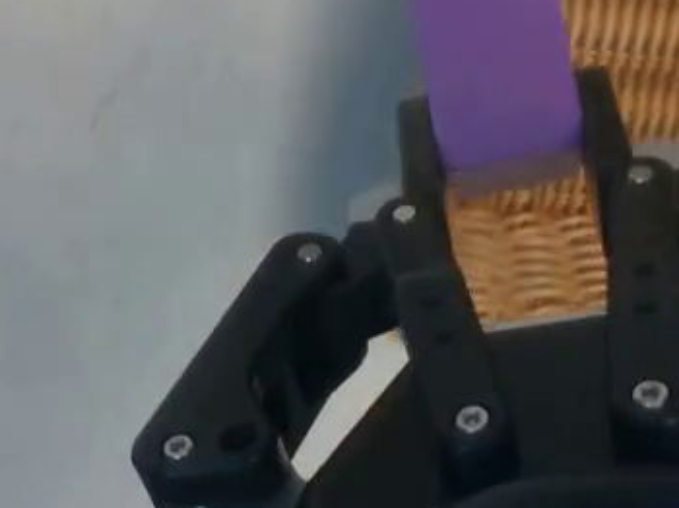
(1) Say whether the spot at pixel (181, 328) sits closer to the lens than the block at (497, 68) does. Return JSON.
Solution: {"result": false}
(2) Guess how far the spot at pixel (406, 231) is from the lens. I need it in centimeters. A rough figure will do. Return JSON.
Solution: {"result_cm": 18}
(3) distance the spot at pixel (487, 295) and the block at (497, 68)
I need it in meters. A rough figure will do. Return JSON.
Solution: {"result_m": 0.20}
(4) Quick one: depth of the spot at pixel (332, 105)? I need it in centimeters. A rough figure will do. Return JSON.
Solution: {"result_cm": 41}
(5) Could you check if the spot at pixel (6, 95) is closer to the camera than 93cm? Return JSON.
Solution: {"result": true}
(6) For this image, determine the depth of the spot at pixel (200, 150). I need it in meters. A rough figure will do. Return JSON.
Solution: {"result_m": 0.42}
